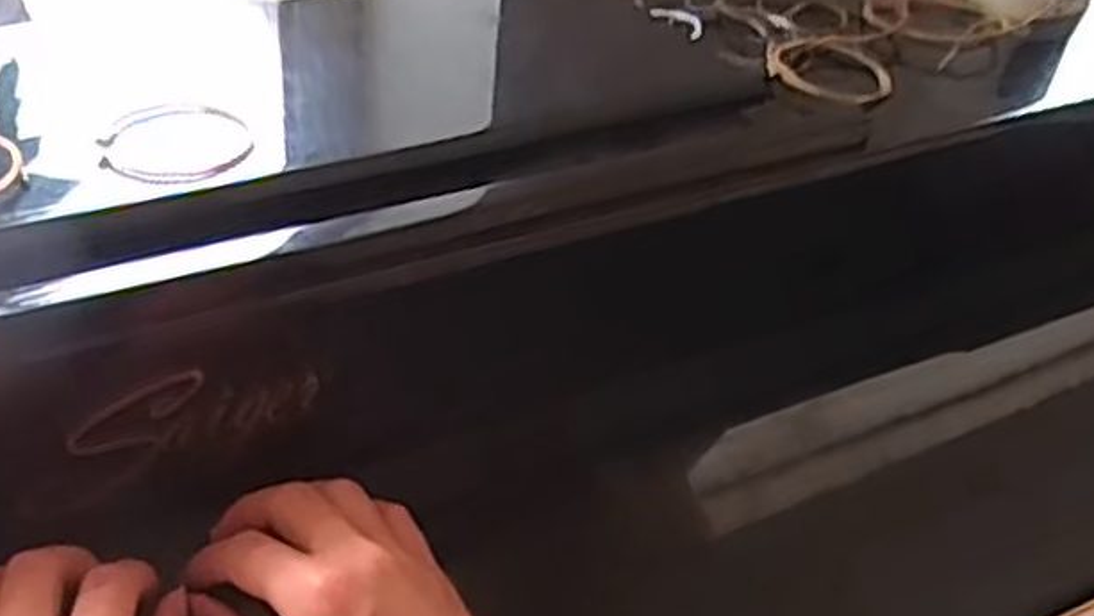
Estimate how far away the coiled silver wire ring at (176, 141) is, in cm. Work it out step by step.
Edges: (97, 146), (254, 146)
Physical size ≈ 6.4 cm
Size in the image = 254 − 97 = 157 px
Focal length ≈ 1150 px
Distance from the camera = focal length × physical size ÷ size in the image = 1150 × 6.4 ÷ 157 = 46.9 cm
